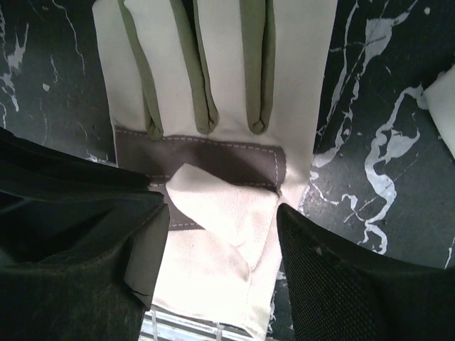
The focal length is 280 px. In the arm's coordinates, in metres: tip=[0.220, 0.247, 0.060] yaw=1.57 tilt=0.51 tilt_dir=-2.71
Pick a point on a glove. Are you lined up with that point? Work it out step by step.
Glove: pixel (220, 152)
Going straight down, the gripper lands at: (232, 192)
Error right in the image ≈ -0.011 m
Error up in the image ≈ 0.020 m
Image right, in the arm's axes = (cos(yaw), sin(yaw)) = (cos(1.57), sin(1.57)) = (0.001, 1.000)
Image up, in the arm's axes = (-sin(yaw), cos(yaw)) = (-1.000, 0.001)
Move = error right × image right + error up × image up = -0.011 × (0.001, 1.000) + 0.020 × (-1.000, 0.001) = (-0.020, -0.011) m
Goal = tip + move = (0.220, 0.247) + (-0.020, -0.011) = (0.200, 0.236) m
Distance to move = √((-0.020)² + (-0.011)²) = 0.023 m
Lined up (within 0.02 m)? 0.023 ≥ 0.02, so no
